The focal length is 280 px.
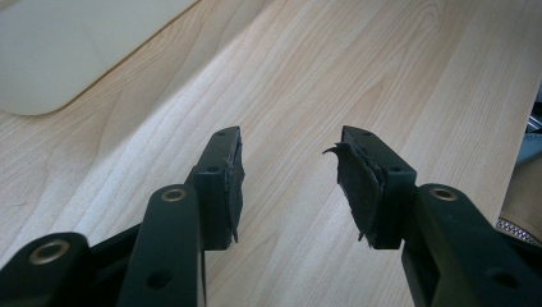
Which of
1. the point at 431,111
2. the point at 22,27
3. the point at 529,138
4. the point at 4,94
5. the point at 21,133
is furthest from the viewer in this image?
the point at 529,138

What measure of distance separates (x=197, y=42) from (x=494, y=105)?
0.245 metres

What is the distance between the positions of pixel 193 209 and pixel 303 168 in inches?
4.73

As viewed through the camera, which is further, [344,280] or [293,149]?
[293,149]

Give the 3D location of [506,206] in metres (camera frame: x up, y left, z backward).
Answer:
(-0.042, -0.189, -0.221)

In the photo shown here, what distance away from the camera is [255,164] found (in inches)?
7.02

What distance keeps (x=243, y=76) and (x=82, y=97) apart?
10.4 cm

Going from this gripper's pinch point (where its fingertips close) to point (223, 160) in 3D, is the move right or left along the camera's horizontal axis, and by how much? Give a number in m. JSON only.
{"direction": "left", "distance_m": 0.024}

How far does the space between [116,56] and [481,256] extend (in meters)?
0.203

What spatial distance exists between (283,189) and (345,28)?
150 mm

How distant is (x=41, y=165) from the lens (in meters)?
0.156

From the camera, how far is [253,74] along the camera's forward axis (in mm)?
201

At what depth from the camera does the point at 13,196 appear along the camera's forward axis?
0.488ft

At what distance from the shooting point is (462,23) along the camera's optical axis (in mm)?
257

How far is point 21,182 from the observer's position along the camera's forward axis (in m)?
0.152

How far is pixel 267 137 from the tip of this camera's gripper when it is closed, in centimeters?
7.7

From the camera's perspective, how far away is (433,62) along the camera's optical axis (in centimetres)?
23.5

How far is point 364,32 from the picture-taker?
0.234m

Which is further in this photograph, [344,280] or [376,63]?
[376,63]

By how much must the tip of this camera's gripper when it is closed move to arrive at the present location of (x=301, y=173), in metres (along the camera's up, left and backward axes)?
(-0.011, -0.010, -0.070)

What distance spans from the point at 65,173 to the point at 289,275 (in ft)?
0.462

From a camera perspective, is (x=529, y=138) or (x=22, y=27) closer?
(x=22, y=27)

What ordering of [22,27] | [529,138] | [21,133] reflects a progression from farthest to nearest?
[529,138] → [21,133] → [22,27]

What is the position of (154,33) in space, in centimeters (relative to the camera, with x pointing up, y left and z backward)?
(8.4, 8.2, -19.3)

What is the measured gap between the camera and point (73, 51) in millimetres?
147

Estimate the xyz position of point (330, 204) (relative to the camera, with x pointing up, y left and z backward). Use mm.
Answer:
(-32, -38, -178)

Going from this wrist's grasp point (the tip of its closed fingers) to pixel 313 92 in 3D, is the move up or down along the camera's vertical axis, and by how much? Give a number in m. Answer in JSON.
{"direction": "up", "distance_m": 0.047}
